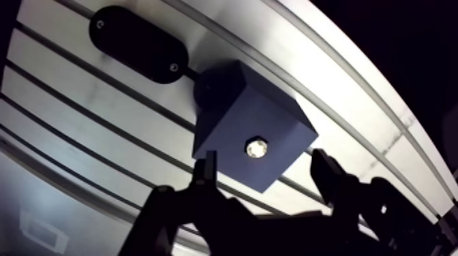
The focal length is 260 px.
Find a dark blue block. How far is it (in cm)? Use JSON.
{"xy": [249, 111], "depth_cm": 18.9}
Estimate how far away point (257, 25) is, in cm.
22.3
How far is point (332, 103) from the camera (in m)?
0.262
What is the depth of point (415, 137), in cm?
28.7
